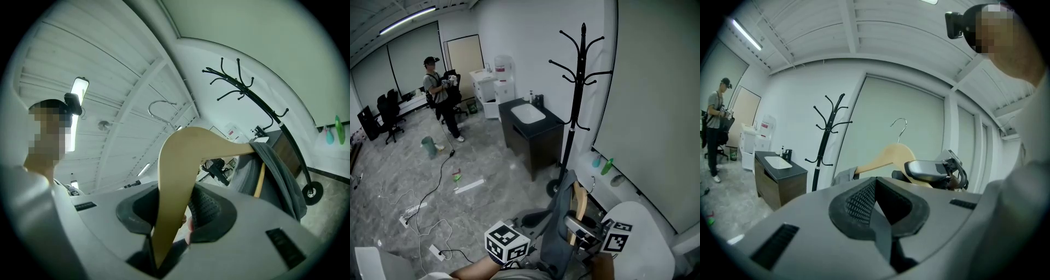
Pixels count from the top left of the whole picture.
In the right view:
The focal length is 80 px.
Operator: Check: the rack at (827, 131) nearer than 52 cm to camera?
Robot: No
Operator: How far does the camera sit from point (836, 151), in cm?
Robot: The camera is 107.6 cm from point (836, 151).
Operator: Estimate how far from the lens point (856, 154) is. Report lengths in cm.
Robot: I'd say 114.1 cm.
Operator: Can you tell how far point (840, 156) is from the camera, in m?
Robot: Somewhere near 1.138 m.
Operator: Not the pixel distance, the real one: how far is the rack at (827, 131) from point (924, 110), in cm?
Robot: Around 142.2 cm, point to point.
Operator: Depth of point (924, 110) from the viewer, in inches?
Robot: Close to 48.1 in.
